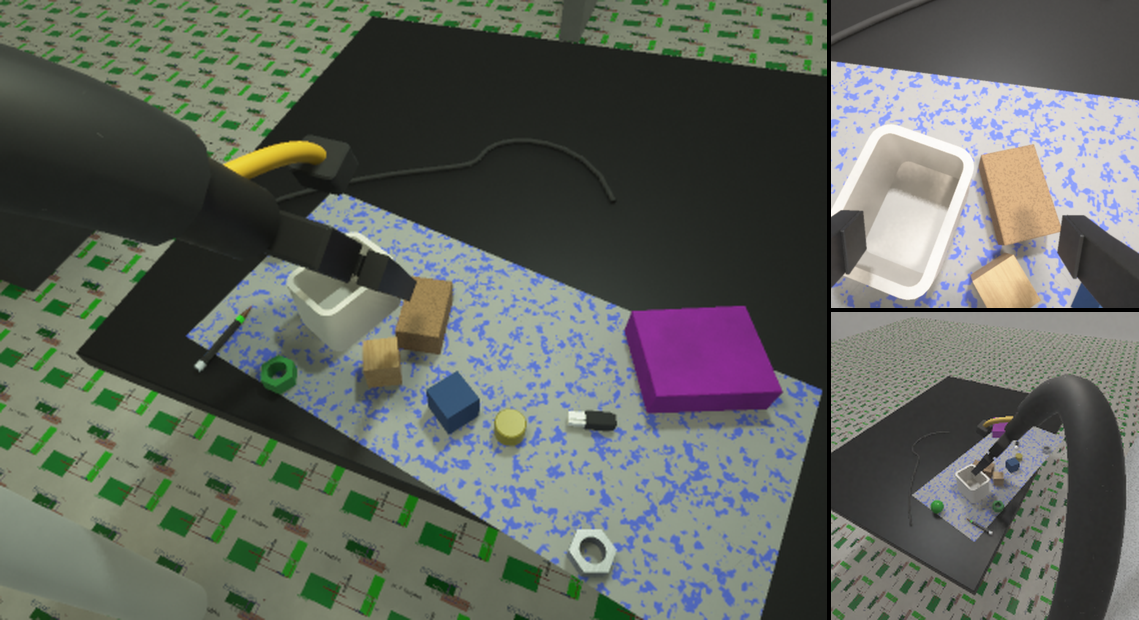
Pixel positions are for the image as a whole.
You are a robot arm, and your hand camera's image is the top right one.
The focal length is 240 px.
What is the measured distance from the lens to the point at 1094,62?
0.933ft

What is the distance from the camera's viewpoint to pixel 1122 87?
276 mm

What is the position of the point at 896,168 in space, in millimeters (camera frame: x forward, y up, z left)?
(210, -13, 79)

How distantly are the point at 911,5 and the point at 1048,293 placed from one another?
1.072ft

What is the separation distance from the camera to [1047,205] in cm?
18.8

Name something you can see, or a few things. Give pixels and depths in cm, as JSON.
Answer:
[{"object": "bin", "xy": [906, 207], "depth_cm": 20.5}, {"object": "box", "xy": [1017, 195], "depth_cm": 18.8}, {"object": "cube", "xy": [1004, 289], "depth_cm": 16.3}]

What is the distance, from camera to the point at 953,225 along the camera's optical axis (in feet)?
0.478

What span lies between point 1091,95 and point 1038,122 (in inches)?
2.64

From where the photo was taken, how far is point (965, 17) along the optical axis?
29.0 cm

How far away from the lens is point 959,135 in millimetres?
238

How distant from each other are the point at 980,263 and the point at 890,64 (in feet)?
0.721

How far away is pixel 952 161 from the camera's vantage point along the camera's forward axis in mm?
177

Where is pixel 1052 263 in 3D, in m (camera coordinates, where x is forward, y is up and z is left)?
(0.205, -0.093, -0.057)

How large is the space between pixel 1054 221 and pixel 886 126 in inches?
5.55

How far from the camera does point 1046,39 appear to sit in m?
0.290
